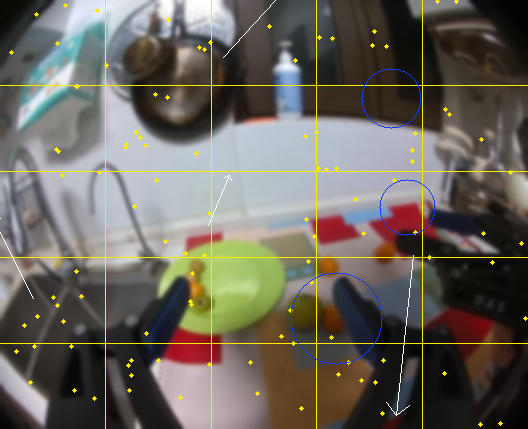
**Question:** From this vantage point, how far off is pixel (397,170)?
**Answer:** 47.3 cm

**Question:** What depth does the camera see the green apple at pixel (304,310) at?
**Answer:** 23.5 cm

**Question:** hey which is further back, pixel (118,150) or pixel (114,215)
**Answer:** pixel (114,215)

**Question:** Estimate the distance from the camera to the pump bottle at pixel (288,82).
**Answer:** 34.6 cm

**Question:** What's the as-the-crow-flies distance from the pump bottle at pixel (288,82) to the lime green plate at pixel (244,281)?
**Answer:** 40.2 cm

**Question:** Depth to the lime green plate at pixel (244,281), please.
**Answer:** 34.0 cm

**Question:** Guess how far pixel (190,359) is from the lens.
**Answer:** 21.4 cm

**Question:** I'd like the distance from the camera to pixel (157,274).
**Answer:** 39.7 cm

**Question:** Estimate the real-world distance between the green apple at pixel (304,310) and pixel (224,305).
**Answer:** 13.0 cm

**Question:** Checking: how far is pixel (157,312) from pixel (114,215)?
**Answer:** 48.3 cm

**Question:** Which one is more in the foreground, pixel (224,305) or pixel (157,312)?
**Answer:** pixel (157,312)

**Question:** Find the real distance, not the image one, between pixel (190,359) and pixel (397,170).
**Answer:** 64.1 cm

